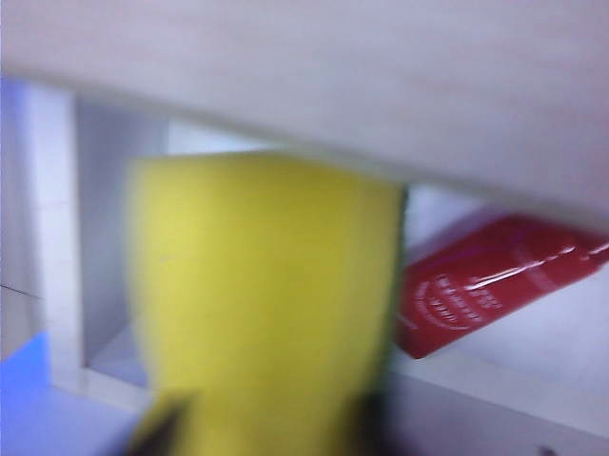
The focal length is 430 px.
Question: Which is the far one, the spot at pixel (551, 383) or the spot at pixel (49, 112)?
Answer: The farther one is the spot at pixel (551, 383).

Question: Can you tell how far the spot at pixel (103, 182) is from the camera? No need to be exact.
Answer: I'd say 19 cm.

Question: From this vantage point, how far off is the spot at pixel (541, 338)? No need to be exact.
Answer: Roughly 20 cm from the viewpoint.

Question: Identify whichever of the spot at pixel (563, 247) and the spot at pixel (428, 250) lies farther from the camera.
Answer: The spot at pixel (428, 250), I'd say.

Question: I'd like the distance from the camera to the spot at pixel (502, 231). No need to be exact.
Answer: Looks like 18 cm.

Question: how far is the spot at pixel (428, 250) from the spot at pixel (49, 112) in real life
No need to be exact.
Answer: ~17 cm

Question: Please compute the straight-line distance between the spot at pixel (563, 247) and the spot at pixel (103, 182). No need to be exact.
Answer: Around 19 cm, point to point.

